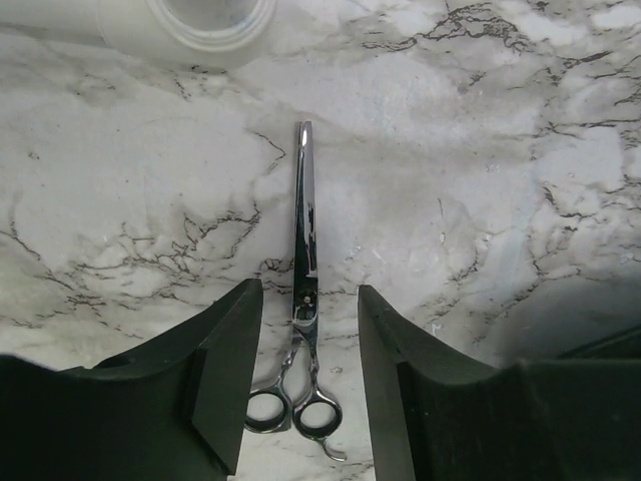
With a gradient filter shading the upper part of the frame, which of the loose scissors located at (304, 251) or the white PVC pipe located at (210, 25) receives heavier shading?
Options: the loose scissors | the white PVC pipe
the white PVC pipe
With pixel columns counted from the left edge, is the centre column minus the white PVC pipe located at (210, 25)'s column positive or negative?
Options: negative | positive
positive
